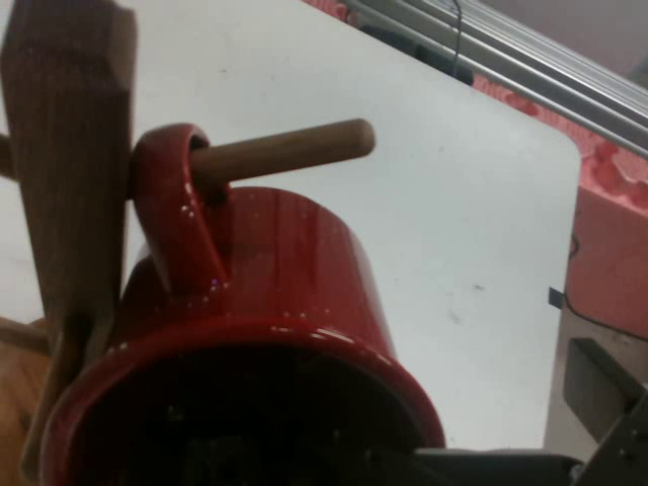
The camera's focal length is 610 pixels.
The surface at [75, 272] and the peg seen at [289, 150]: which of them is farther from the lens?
the surface at [75, 272]
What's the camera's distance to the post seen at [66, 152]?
12.6 centimetres
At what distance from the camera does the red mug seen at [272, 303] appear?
14.1 centimetres
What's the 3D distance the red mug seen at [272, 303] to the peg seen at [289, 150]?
3.5 centimetres
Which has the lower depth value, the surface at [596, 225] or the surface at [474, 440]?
the surface at [474, 440]
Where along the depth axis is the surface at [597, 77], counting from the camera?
84.6 centimetres
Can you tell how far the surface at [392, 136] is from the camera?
58.0 centimetres
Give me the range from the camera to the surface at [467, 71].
90.2 centimetres
